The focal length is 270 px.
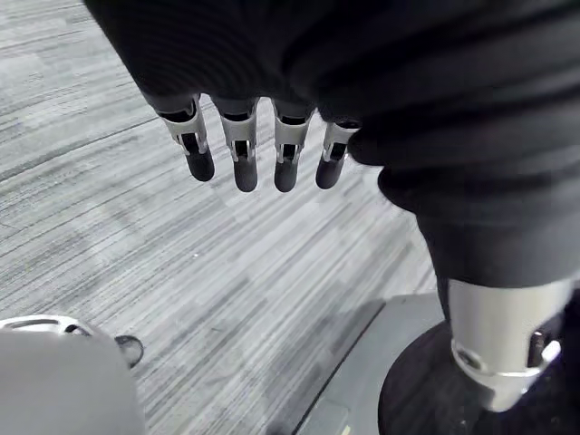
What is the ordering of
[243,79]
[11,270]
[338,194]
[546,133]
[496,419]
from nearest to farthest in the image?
1. [546,133]
2. [243,79]
3. [496,419]
4. [11,270]
5. [338,194]

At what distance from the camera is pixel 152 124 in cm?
62.5

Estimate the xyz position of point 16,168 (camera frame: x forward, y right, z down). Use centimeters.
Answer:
(48.6, -50.1, -10.3)

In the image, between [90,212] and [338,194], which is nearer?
[90,212]

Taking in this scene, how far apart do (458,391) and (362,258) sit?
61.2cm

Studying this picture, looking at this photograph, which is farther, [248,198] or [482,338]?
[248,198]

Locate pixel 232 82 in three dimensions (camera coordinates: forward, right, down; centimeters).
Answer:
(7.6, -1.8, -4.0)

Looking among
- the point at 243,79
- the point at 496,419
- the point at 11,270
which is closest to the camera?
the point at 243,79

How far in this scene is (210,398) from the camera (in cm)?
54.0

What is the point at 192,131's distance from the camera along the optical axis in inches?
5.29

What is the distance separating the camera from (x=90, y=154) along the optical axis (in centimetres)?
54.9

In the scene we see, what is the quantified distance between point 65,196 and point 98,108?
0.673 ft

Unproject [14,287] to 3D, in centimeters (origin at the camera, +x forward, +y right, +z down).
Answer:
(44.3, -46.0, 10.1)

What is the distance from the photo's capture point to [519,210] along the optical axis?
0.169ft

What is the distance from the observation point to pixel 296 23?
49 millimetres

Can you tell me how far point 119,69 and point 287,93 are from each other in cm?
74.7

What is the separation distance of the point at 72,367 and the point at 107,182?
0.448 metres

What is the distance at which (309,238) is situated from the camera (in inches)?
29.27

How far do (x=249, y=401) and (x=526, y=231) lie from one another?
25.51 inches

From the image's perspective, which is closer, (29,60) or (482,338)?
(482,338)

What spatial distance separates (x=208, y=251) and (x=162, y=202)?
143 millimetres

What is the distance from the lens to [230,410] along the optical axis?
1.808ft

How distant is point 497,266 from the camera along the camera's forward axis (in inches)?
2.49
